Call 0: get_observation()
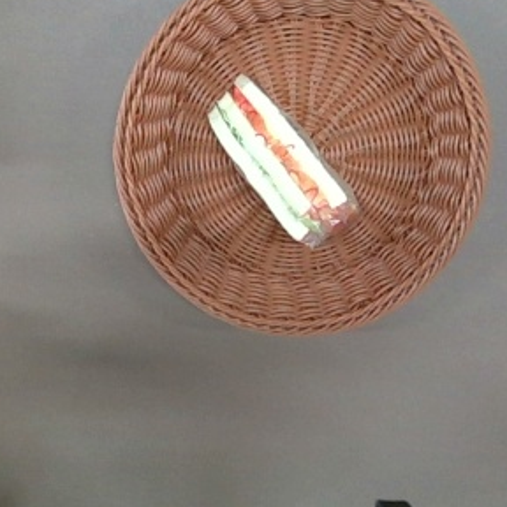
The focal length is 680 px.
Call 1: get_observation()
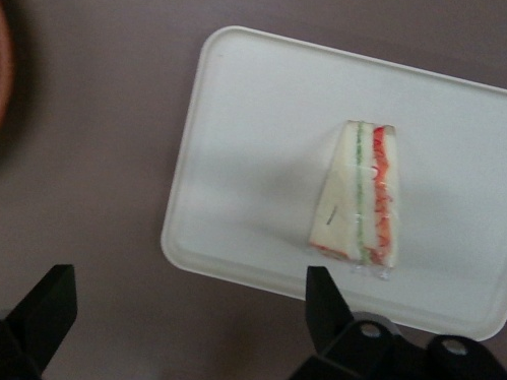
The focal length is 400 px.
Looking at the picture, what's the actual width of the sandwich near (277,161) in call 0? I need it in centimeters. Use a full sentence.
In reality, the sandwich near (277,161) in call 0 is 5.2 cm wide.
